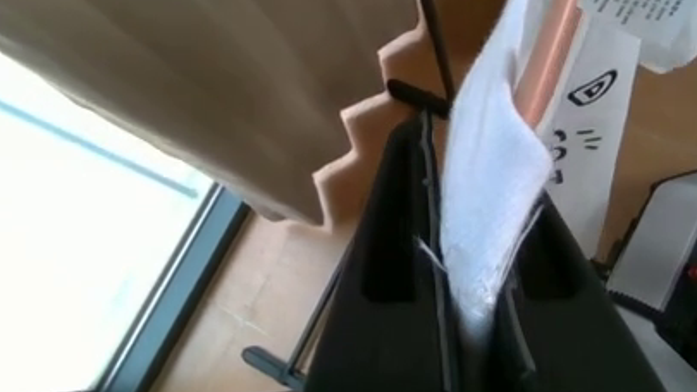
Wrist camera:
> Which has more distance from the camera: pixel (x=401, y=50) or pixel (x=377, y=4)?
Of the two, pixel (x=377, y=4) and pixel (x=401, y=50), the farther is pixel (x=401, y=50).
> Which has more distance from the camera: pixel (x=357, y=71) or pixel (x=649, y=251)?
Of the two, pixel (x=649, y=251) and pixel (x=357, y=71), the farther is pixel (x=357, y=71).
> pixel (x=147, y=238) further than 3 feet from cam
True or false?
true
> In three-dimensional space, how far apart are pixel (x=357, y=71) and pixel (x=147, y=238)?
The vector from pixel (x=357, y=71) to pixel (x=147, y=238) has a length of 2.1 feet.
